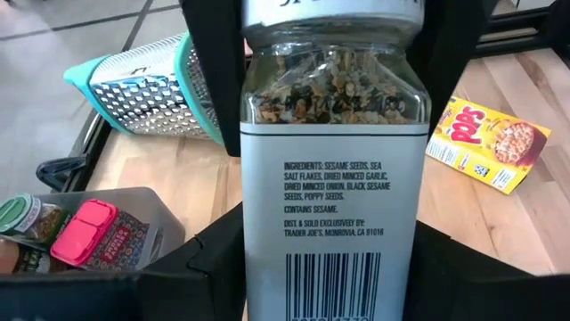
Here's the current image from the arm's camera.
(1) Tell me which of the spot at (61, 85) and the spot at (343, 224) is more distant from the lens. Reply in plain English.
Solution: Between the spot at (61, 85) and the spot at (343, 224), the one lying at greater depth is the spot at (61, 85).
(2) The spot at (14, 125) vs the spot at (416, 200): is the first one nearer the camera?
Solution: No
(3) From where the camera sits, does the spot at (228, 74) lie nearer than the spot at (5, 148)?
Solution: Yes
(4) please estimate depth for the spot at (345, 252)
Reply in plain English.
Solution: Along the camera's viewing axis, the spot at (345, 252) is 6.7 cm out.
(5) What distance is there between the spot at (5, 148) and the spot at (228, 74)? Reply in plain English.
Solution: The vector from the spot at (5, 148) to the spot at (228, 74) has a length of 248.5 cm.
